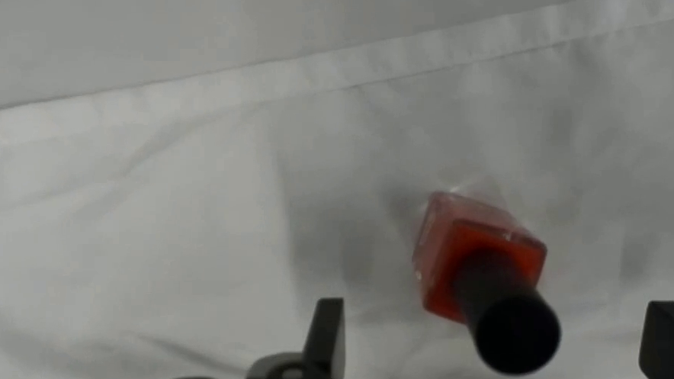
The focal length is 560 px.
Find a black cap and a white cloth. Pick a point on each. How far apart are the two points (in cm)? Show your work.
Black cap: pixel (511, 319), depth ≈ 11.0 cm
White cloth: pixel (138, 221), depth ≈ 18.3 cm
Gap across the image ≈ 10.8 cm
Depth gap = 18.3 - 11.0 = 7.3 cm
Straight-line distance = √(gap across the image² + depth gap²) = √(10.8² + 7.3²) = 13.0 cm
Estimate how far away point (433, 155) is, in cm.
18.1
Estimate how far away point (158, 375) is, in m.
0.20
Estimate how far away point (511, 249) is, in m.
0.14
